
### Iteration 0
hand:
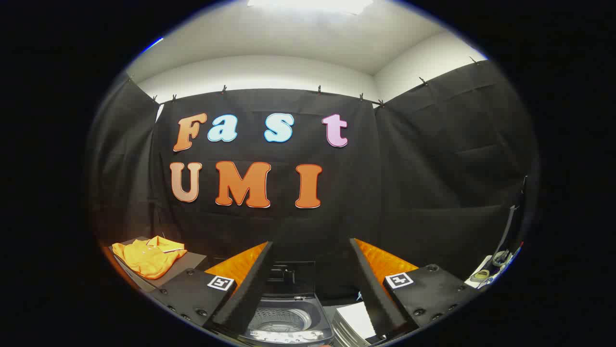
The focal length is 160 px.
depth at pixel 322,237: 95.8 cm
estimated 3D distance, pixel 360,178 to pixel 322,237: 53.0 cm

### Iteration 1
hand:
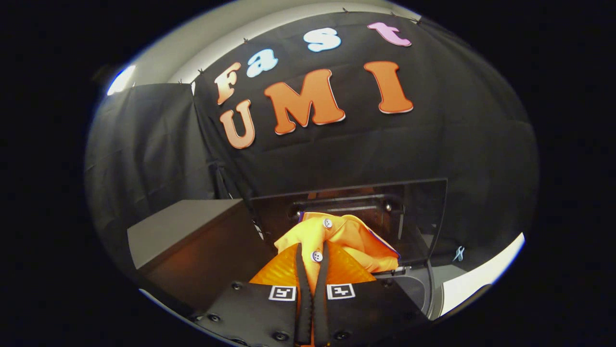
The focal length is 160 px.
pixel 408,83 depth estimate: 47.1 cm
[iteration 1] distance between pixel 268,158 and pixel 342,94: 56.4 cm

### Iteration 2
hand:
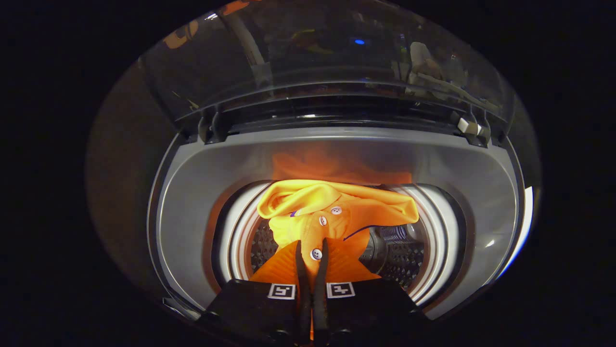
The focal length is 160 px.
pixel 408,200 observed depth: 15.7 cm

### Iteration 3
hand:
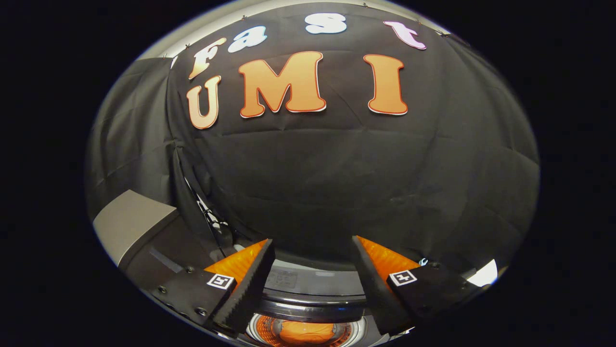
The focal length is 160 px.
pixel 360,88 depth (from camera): 46.5 cm
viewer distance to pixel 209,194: 98.8 cm

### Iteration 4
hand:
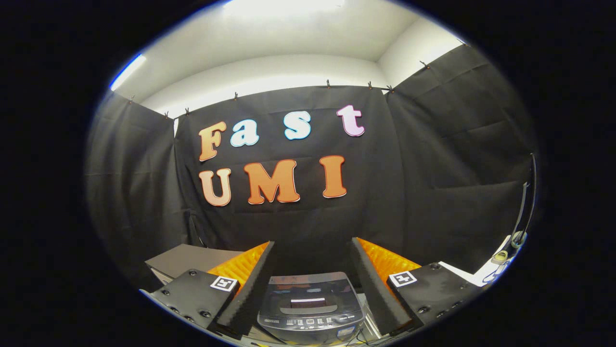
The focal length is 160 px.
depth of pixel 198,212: 100.5 cm
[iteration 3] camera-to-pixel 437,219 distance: 59.1 cm
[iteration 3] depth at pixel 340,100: 50.2 cm
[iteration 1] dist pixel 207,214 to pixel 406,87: 89.4 cm
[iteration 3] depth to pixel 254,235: 110.3 cm
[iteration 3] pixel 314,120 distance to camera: 55.4 cm
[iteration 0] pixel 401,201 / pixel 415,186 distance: 15.2 cm
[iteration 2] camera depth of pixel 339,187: 17.0 cm
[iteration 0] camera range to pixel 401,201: 92.1 cm
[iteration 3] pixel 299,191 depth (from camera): 70.8 cm
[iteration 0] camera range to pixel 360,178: 105.2 cm
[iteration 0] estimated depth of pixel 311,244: 94.3 cm
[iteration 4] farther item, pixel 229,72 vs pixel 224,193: Pixel 229,72
